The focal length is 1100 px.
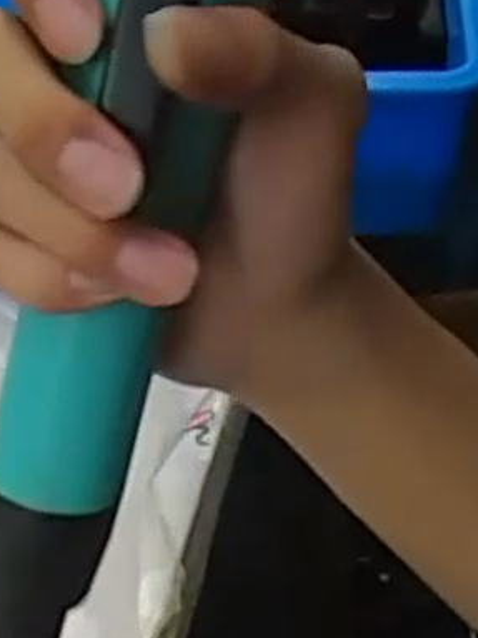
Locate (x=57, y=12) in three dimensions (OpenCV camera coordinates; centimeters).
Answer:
(-3.4, -5.7, 20.1)

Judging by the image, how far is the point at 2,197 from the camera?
0.216 meters

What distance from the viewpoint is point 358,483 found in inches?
12.54

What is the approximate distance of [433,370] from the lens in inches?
12.32

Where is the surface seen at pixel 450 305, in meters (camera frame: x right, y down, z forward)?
(0.166, -0.011, 0.864)

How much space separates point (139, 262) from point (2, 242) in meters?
0.030

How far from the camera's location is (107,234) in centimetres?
20.7

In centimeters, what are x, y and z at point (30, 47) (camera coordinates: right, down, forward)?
(-3.9, -5.0, 20.1)

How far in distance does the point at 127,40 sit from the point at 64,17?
1.2 cm

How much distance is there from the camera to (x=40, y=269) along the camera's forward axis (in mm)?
219

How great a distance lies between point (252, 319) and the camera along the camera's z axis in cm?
26.1

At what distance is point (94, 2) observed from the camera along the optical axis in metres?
0.200

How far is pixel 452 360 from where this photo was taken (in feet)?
1.038

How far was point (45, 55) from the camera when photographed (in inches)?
7.93
